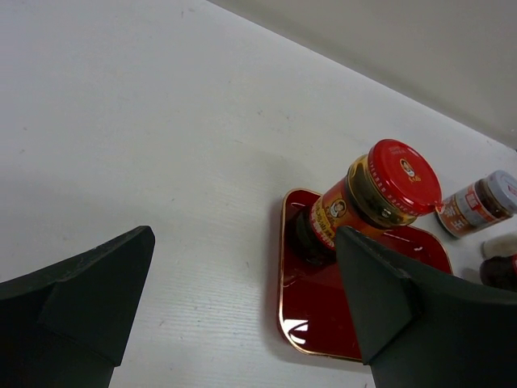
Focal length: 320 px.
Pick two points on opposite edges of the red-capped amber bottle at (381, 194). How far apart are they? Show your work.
True size ≈ 13.7 cm
Edges: (304, 257), (425, 160)
Size in the image = √((425 − 304)² + (257 − 160)²) = 155 px
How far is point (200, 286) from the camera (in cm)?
26.9
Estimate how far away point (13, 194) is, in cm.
24.3
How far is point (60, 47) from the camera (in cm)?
33.0
